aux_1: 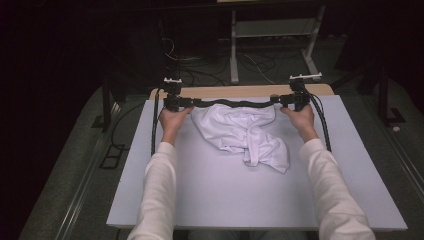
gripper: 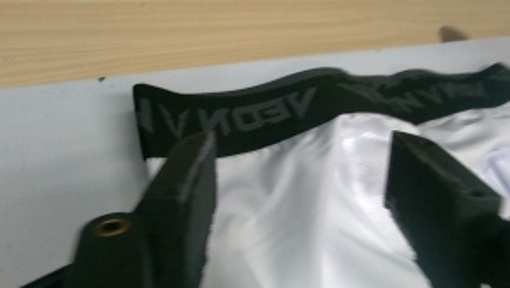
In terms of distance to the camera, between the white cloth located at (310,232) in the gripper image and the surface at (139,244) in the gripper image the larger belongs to the white cloth located at (310,232) in the gripper image.
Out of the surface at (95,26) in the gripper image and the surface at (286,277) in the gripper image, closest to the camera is the surface at (286,277) in the gripper image.
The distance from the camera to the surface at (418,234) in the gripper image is 84 millimeters.
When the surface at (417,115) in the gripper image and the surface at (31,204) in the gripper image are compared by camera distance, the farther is the surface at (417,115) in the gripper image.
